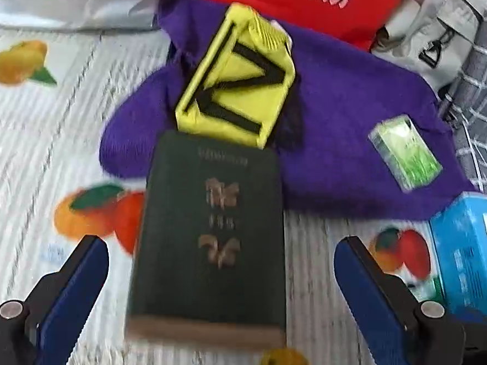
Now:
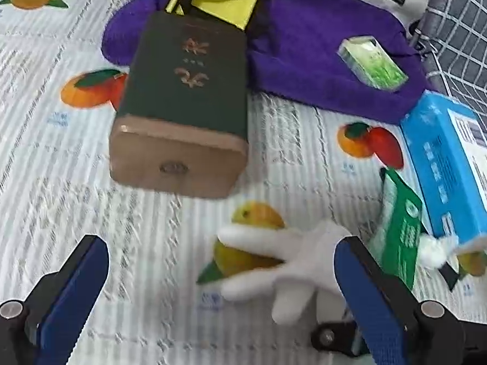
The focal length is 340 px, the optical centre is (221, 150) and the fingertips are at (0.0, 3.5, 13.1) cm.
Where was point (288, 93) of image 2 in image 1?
[318, 202]
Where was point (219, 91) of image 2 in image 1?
[253, 260]
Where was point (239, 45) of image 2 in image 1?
[273, 175]
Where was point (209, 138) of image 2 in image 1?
[242, 335]
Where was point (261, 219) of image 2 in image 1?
out of view
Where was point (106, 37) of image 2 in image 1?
[104, 146]
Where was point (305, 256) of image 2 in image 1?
out of view
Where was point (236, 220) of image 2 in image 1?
out of view
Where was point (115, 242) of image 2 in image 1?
out of view
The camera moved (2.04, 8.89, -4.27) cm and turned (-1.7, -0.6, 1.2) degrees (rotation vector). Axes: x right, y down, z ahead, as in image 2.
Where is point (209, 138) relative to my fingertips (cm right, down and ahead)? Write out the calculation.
Match in image 1: (242, 335)
Lens distortion: too large to triangulate
Depth ~ 18.6 cm
Right of the camera = (x - centre x) * depth / focal length = (209 - 221) * 18.6 / 340 = -0.7 cm
Down from the camera = (y - centre y) * depth / focal length = (138 - 150) * 18.6 / 340 = -0.7 cm
From the fingertips = (right, down, depth) - fingertips = (-0.7, -0.7, 18.6) - (0.0, 3.5, 13.1) = (-0.7, -4.2, 5.5) cm
Is that point where the fingertips would close? no
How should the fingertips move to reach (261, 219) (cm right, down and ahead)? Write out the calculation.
Match in image 1: out of view, so can't triangulate
Depth ~ 23.6 cm
Right of the camera ~ 2.9 cm
Down from the camera ~ 4.9 cm
From the fingertips = (right, down, depth) - fingertips = (2.9, 4.9, 23.6) - (0.0, 3.5, 13.1) = (2.9, 1.4, 10.5) cm
Is that point where the fingertips would close? no
